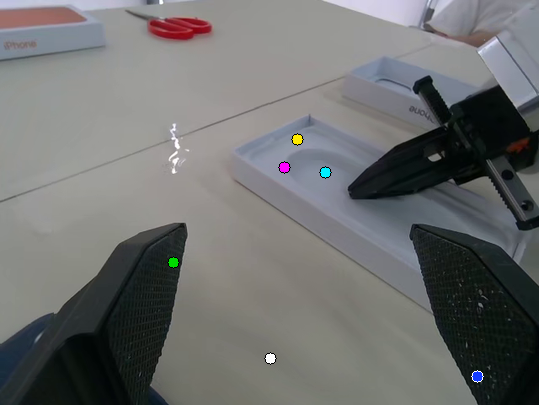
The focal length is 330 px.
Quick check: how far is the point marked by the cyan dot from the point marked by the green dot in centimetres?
about 20.1cm

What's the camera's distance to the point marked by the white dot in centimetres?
about 15.6cm

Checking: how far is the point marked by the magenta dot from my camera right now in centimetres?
about 27.1cm

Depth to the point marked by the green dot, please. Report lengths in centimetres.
about 9.2cm

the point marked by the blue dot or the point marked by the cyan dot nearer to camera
the point marked by the blue dot

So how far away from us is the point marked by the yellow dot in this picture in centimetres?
about 30.7cm

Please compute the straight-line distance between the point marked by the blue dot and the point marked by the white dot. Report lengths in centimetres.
about 10.3cm

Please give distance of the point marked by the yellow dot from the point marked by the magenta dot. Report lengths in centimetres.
about 5.0cm

